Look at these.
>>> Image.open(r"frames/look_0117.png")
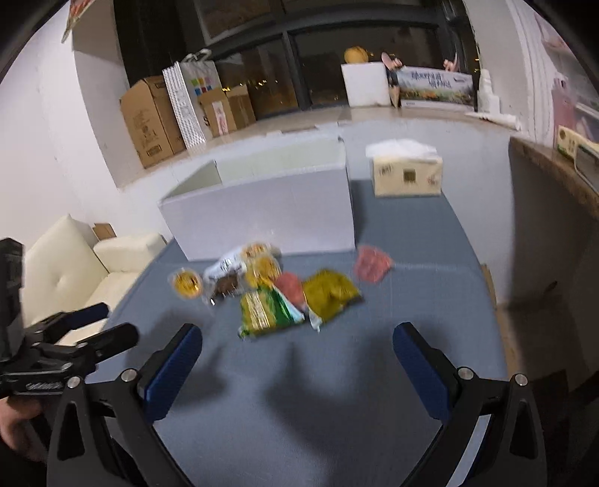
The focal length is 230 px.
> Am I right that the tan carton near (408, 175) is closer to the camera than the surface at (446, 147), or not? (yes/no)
yes
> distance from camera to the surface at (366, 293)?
~24.5 centimeters
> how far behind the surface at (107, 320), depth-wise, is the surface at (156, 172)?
~34.2 centimeters
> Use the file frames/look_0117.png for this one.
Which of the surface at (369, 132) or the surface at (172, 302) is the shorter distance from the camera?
the surface at (172, 302)
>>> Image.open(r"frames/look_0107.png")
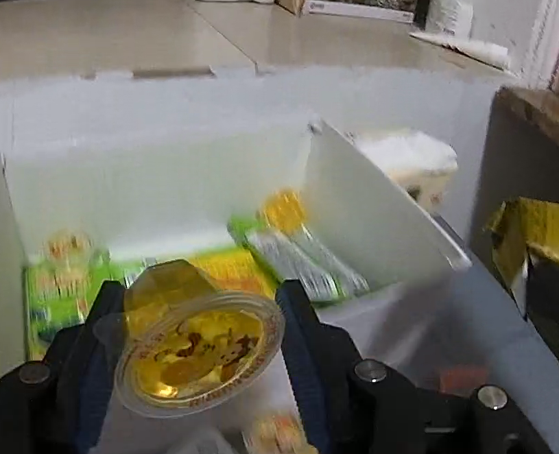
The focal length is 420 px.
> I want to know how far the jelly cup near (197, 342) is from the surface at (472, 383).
~27.0 centimeters
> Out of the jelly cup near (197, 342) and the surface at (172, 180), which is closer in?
the jelly cup near (197, 342)
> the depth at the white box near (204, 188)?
~37.2 centimeters
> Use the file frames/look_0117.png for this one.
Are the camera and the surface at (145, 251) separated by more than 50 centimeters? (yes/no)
yes
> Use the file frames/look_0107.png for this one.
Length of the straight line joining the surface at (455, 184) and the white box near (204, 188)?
~56.4 centimeters
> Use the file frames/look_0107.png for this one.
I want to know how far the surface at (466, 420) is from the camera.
~7.5 centimeters
